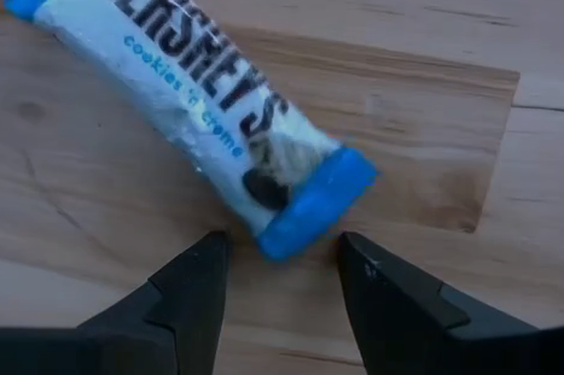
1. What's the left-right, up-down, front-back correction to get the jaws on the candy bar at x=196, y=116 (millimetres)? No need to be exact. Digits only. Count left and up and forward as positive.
[23, 40, -9]
